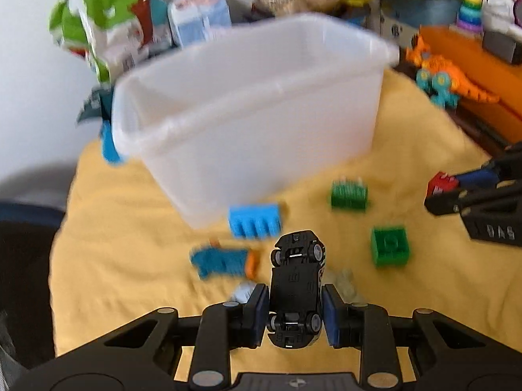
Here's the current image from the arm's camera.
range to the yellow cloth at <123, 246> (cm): 29
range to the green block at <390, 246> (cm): 25
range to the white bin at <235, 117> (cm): 21
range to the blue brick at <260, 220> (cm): 27
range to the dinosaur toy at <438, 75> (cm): 37
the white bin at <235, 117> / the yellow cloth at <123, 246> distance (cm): 20
